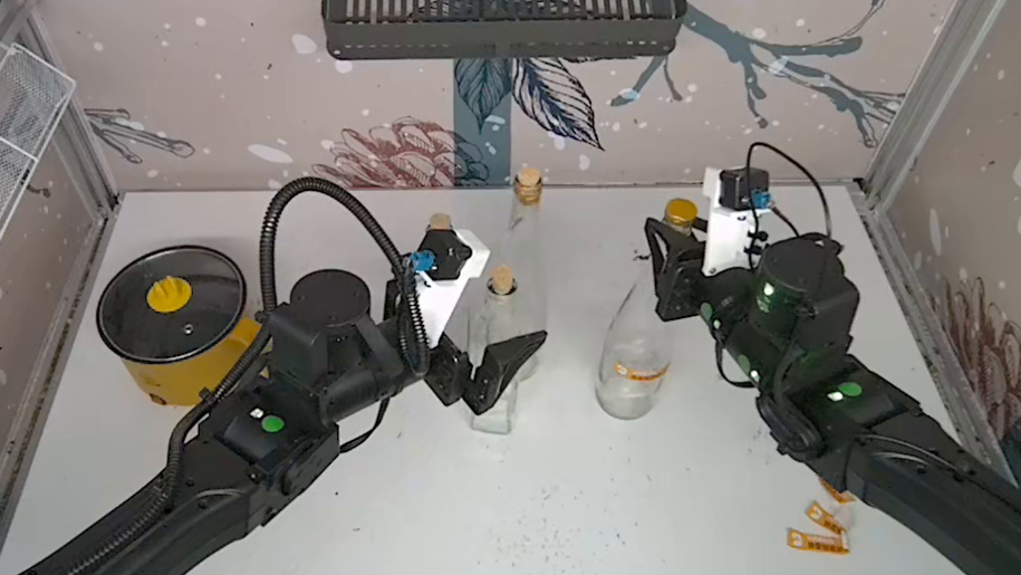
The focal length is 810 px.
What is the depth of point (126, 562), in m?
0.474
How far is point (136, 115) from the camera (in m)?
1.173
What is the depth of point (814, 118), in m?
1.186
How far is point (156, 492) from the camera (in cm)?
51.3
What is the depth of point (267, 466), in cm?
54.7
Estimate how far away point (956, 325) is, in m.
1.081
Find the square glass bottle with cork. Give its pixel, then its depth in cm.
(441, 237), 60.8 cm
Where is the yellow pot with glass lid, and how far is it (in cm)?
(176, 323), 92.4 cm
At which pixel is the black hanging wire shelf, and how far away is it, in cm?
(377, 6), 94.9 cm
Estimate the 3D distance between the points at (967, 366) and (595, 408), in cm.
50.7
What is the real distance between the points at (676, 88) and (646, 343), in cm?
40.6
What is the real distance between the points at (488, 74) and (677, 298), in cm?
53.4
